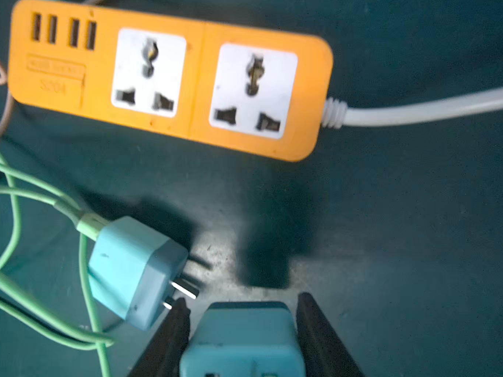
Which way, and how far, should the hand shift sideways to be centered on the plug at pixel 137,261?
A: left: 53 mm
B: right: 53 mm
A
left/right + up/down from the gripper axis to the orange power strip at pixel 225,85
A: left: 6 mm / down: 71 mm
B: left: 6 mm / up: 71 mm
B
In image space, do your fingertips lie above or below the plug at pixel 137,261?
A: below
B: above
A
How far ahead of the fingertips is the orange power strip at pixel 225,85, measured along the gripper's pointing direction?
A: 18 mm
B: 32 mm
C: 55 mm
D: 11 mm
C
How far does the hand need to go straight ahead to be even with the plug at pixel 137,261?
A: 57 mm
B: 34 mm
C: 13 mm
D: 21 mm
B
